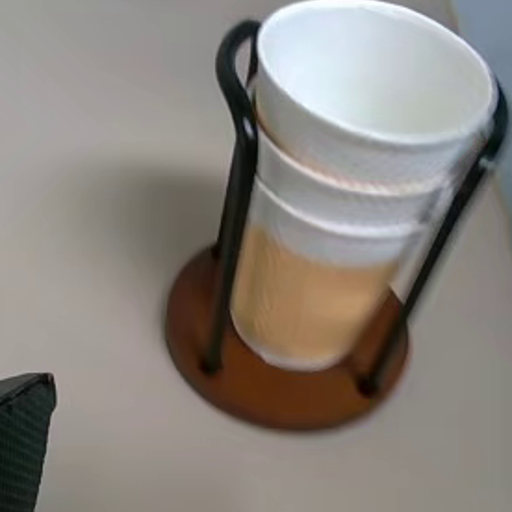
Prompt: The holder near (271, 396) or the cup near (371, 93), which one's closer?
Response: The cup.

